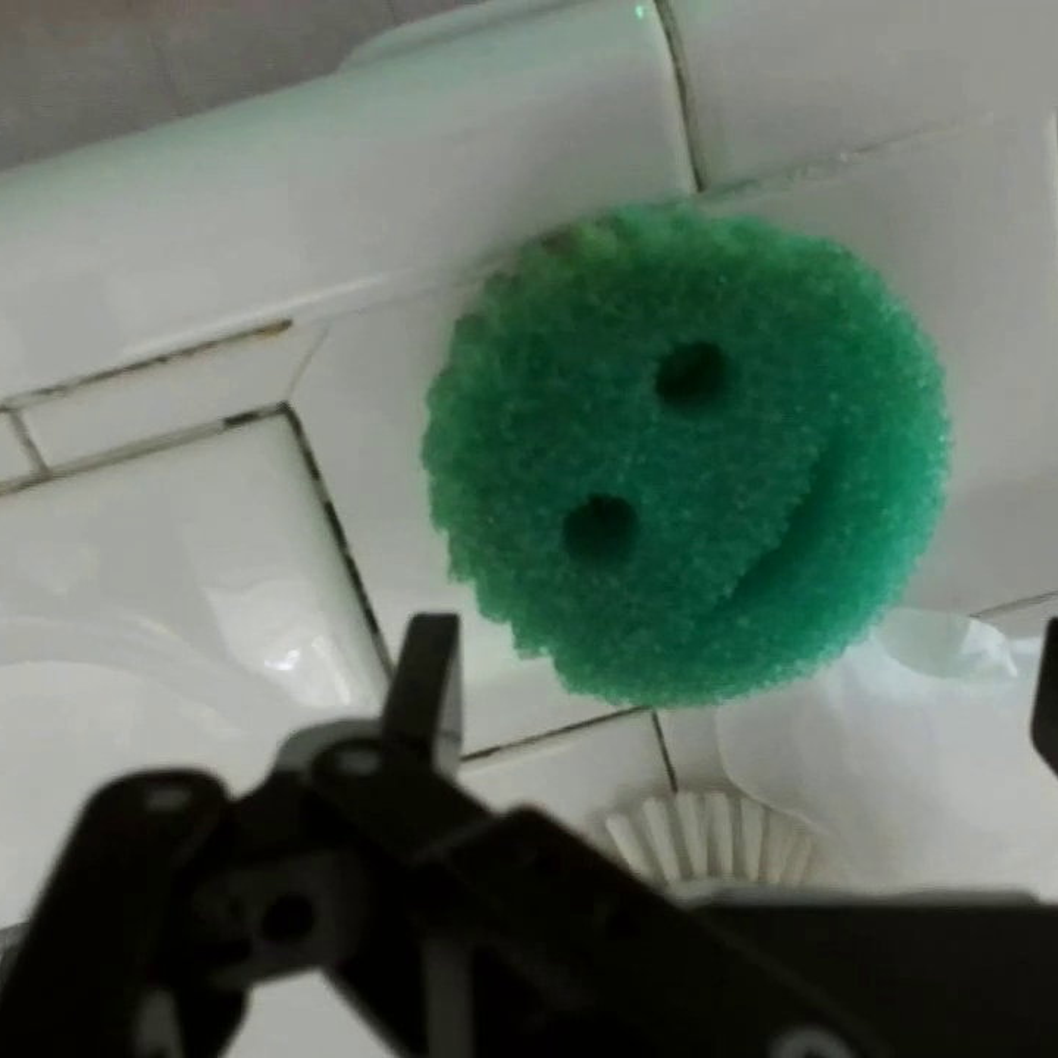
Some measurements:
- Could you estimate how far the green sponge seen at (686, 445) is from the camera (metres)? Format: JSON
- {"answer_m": 0.195}
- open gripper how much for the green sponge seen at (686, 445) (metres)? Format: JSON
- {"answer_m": 0.096}
